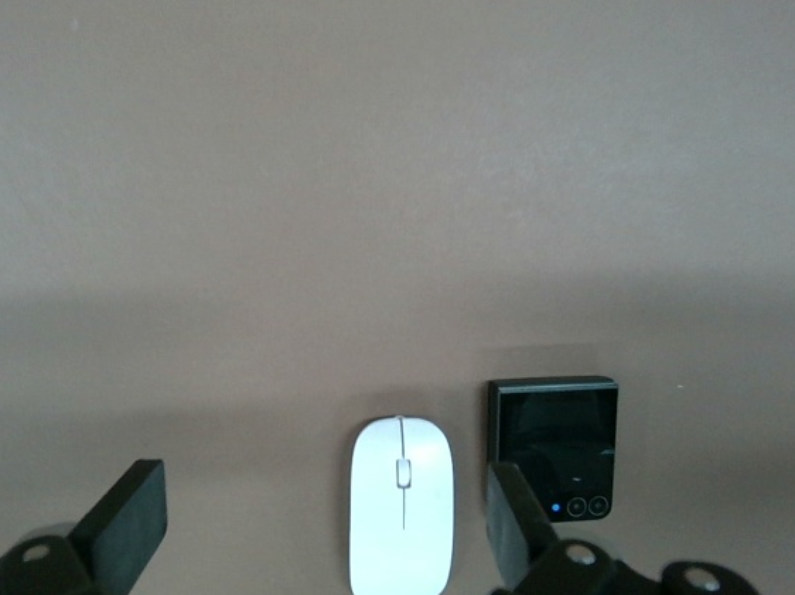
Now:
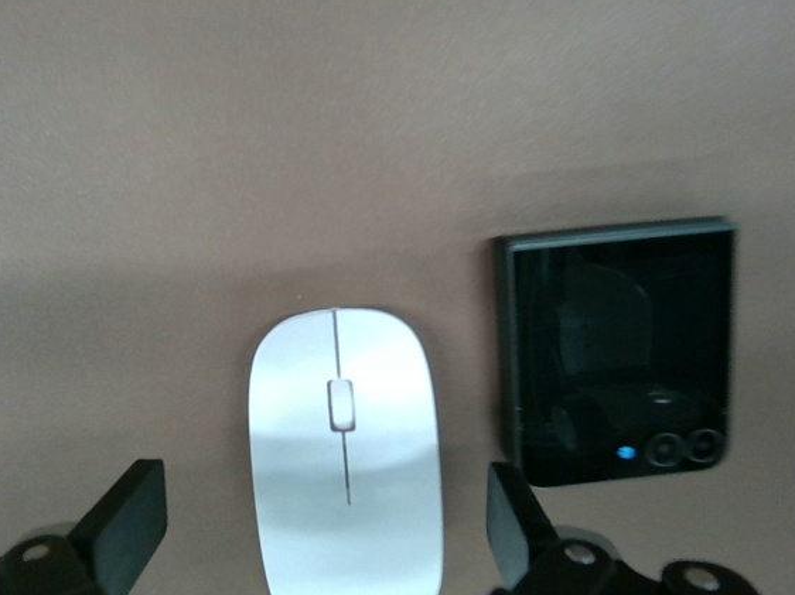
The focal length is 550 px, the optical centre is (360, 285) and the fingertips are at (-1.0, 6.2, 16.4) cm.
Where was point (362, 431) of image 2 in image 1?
[414, 489]
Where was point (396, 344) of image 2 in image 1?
[434, 440]
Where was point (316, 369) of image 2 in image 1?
[390, 451]
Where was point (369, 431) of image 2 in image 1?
[418, 489]
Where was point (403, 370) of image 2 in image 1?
[437, 455]
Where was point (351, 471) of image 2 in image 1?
[406, 511]
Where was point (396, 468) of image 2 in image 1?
[431, 511]
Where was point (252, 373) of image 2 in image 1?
[354, 452]
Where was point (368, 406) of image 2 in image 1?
[418, 474]
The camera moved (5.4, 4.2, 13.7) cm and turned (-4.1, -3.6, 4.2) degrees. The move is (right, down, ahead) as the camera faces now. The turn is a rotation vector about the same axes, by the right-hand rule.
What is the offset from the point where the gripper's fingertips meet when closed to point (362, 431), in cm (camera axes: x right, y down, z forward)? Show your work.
In image 1: (414, 489)
Lens distortion: small
Without the rotation = (414, 489) rotated by (4.1, 3.6, -4.2) degrees = (461, 441)
Parallax in x = 461 - 362 = 99 px
Pixels from centre = 461 - 360 = 101 px
Depth = (focal length * move right - pixels from centre * move ahead) / parallax = (550 * 5.4 - 101 * 13.7) / 99 = (2970 - 1383.7) / 99 = 1586.3 / 99 = 16.0 cm
Right of the camera = (x - centre x) * depth / focal length = (362 - 360) * 16.0 / 550 = 0.1 cm
Down from the camera = (y - centre y) * depth / focal length = (431 - 285) * 16.0 / 550 = 4.2 cm
Offset = (right, down, depth) - fingertips = (0.1, 4.2, 16.0) - (-1.0, 6.2, 16.4) = (1.1, -2.0, -0.4) cm
Between the fingers? no
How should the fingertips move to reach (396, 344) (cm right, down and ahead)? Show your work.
In image 1: (434, 440)
Lens distortion: small
Without the rotation = (434, 440) rotated by (4.1, 3.6, -4.2) degrees = (478, 393)
Parallax in x = 478 - 396 = 82 px
Pixels from centre = 478 - 360 = 118 px
Depth = (focal length * move right - pixels from centre * move ahead) / parallax = (550 * 5.4 - 118 * 13.7) / 82 = (2970 - 1616.6) / 82 = 1353.4 / 82 = 16.5 cm
Right of the camera = (x - centre x) * depth / focal length = (396 - 360) * 16.5 / 550 = 1.1 cm
Down from the camera = (y - centre y) * depth / focal length = (344 - 285) * 16.5 / 550 = 1.8 cm
Offset = (right, down, depth) - fingertips = (1.1, 1.8, 16.5) - (-1.0, 6.2, 16.4) = (2.1, -4.4, 0.1) cm
Between the fingers? no
